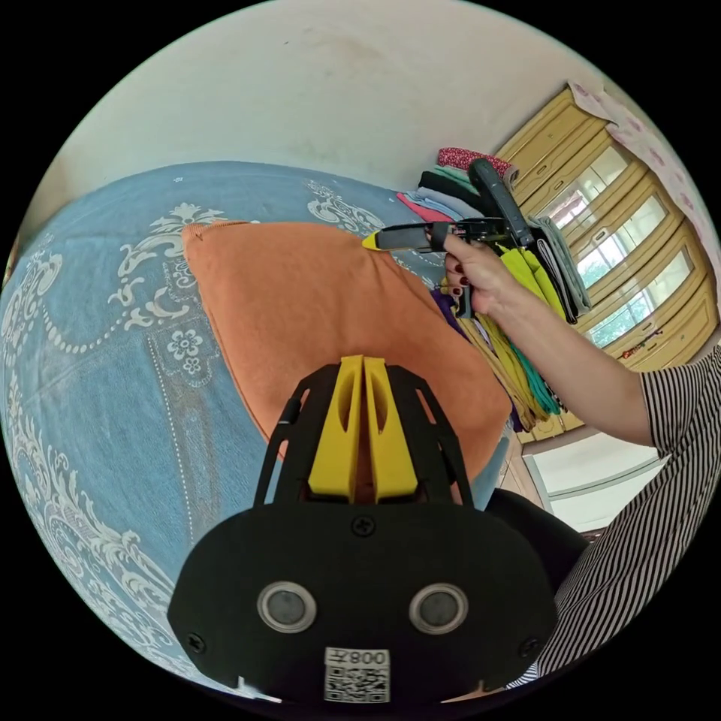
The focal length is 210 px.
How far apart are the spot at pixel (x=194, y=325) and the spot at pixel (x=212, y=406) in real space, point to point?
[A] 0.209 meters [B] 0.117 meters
B
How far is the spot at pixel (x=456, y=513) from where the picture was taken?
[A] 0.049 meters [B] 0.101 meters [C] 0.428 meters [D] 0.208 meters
A
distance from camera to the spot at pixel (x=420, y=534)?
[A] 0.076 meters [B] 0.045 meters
B
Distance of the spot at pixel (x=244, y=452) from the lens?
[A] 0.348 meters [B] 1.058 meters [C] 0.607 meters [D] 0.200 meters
D
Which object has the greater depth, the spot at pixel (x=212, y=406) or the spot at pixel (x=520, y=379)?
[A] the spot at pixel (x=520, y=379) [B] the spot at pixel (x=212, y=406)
A
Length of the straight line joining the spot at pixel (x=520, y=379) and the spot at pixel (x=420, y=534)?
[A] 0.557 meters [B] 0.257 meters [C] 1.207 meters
A
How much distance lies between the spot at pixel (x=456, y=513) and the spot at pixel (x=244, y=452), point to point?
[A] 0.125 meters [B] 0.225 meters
B
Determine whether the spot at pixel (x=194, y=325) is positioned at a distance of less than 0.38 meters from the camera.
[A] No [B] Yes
B
